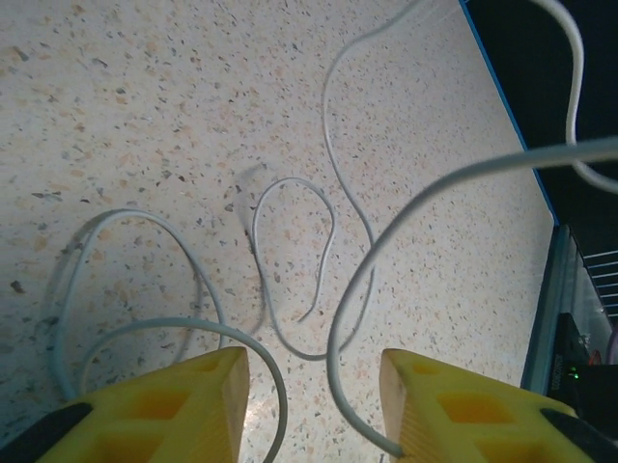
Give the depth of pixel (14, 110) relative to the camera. Roughly 10.4cm.
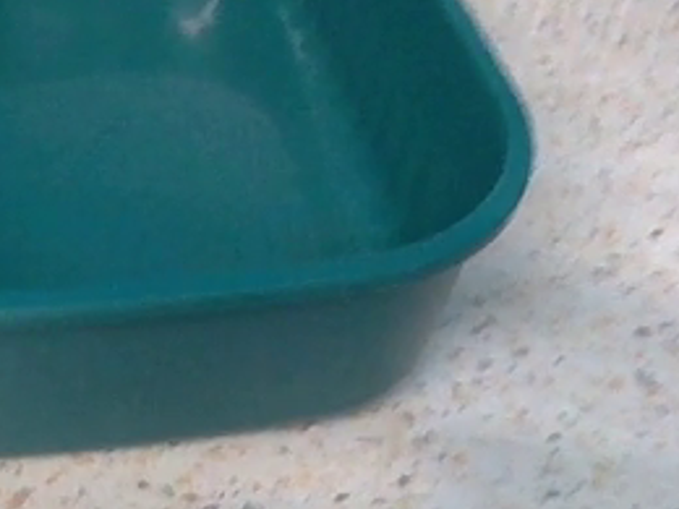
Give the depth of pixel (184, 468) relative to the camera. Roughly 22.2cm.
